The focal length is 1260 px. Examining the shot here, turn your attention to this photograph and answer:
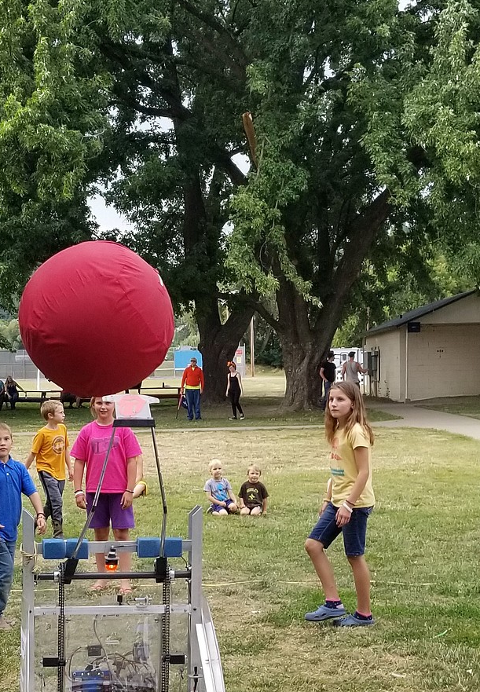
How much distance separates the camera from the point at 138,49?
33.9m

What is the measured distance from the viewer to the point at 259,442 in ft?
79.0

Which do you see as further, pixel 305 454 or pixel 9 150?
pixel 9 150

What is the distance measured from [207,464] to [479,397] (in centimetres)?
2289

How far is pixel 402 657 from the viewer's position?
291 inches

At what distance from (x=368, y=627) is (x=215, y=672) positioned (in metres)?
3.53

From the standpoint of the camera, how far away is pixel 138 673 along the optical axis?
506 centimetres

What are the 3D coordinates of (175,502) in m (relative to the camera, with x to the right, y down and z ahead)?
(-0.78, 1.89, 15.14)

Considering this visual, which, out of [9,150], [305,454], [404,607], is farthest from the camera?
[9,150]

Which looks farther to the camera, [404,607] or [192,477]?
[192,477]

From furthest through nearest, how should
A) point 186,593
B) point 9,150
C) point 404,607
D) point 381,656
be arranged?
point 9,150 → point 404,607 → point 381,656 → point 186,593

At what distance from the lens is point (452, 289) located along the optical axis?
64.7 meters

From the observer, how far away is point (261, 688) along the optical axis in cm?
671

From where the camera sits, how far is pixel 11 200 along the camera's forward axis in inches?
1205

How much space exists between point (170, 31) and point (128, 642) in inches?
1144

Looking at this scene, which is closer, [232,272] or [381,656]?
[381,656]

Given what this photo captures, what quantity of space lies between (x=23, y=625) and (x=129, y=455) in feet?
14.2

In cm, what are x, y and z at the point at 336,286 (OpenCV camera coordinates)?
(261, -161, 3396)

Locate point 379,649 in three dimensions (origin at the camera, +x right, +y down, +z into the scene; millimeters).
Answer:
(847, 1848, 7604)

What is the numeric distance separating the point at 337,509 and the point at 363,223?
26.4m

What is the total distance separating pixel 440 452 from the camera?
71.1 ft

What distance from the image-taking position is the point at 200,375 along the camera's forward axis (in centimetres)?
3135

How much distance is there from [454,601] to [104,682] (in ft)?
15.1
